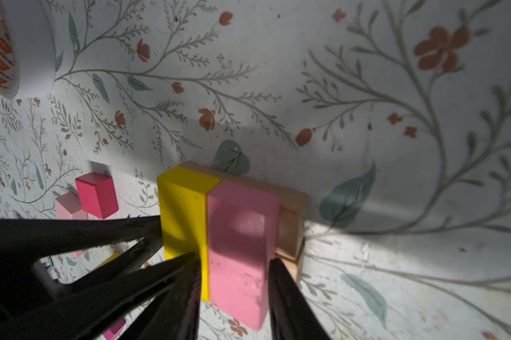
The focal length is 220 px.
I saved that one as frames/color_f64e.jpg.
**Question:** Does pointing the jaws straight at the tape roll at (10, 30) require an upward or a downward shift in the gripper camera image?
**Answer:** Up

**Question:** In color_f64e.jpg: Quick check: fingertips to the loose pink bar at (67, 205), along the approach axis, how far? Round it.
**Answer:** Around 11 centimetres

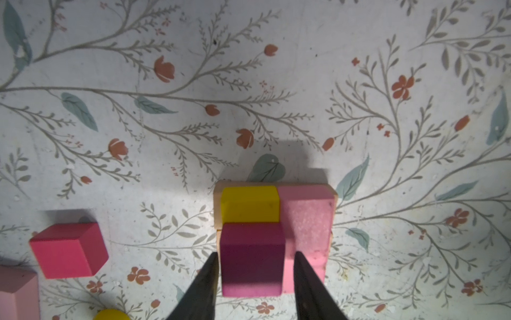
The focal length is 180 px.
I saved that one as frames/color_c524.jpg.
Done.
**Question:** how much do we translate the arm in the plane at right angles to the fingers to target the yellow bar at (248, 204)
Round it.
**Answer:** Left 0 centimetres, up 3 centimetres

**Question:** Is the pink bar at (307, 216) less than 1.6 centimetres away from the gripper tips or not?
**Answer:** No

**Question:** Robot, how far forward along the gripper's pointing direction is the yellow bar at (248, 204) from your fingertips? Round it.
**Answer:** Around 1 centimetre

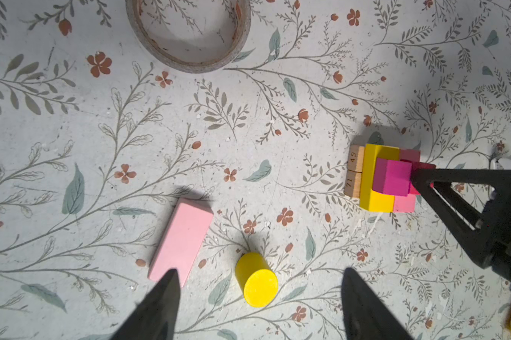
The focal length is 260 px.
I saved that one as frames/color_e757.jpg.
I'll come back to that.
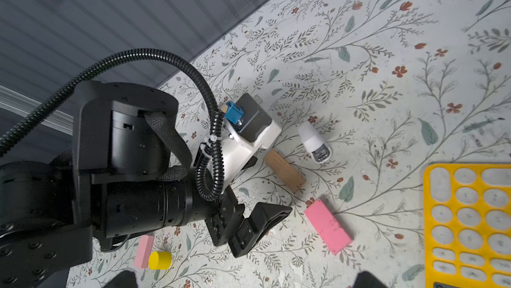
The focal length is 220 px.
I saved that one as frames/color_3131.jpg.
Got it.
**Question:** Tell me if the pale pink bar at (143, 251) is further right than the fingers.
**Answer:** No

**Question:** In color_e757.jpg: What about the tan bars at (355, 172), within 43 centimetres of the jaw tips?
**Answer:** Yes

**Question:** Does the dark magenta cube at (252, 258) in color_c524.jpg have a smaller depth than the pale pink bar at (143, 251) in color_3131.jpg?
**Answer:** Yes

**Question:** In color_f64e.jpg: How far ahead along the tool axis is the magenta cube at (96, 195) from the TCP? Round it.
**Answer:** Around 8 centimetres

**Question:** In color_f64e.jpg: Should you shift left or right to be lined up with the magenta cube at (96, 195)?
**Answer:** Left

